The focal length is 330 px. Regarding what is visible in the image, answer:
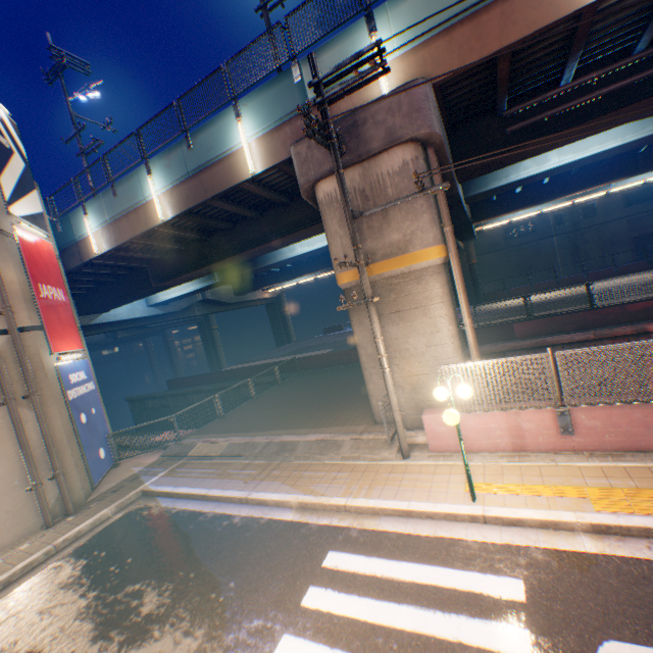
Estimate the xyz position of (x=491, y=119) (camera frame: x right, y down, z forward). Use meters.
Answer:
(5.65, -7.08, 11.20)

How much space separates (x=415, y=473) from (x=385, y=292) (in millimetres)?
4872

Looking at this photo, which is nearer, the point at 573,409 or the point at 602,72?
the point at 573,409

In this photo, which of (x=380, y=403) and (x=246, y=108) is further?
(x=246, y=108)

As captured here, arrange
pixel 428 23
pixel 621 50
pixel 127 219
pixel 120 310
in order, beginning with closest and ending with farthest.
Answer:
pixel 428 23 < pixel 621 50 < pixel 127 219 < pixel 120 310

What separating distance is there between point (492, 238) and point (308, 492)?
4618cm

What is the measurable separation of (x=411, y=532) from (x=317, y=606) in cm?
207

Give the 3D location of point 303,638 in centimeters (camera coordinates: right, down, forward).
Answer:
(-32, 441, 462)

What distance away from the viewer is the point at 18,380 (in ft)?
31.4

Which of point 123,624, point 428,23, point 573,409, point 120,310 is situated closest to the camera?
point 123,624

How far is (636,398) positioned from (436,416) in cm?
376

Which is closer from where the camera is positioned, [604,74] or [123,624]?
[123,624]

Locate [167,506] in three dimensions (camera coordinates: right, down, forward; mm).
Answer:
(-4503, 5111, 9266)

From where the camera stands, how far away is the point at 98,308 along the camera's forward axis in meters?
23.2

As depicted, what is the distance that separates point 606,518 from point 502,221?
31529mm

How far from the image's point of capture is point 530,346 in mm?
15977

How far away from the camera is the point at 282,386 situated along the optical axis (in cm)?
1944

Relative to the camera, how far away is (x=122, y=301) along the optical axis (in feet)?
74.4

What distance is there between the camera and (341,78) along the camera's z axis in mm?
7582

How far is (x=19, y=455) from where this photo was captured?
9289mm

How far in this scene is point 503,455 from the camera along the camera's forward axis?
7.34 metres

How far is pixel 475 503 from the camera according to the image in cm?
612

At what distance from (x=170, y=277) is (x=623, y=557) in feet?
67.9
